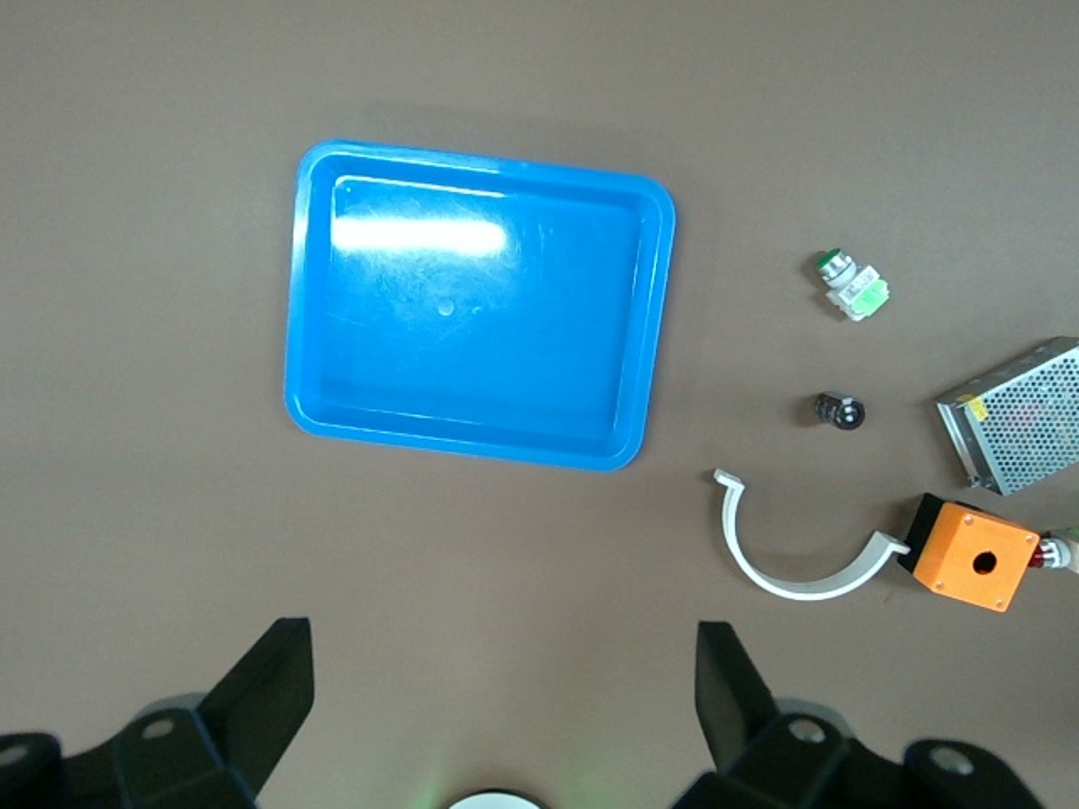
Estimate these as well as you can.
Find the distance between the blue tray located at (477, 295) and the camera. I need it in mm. 606 millimeters.
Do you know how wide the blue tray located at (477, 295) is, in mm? 331 millimeters.
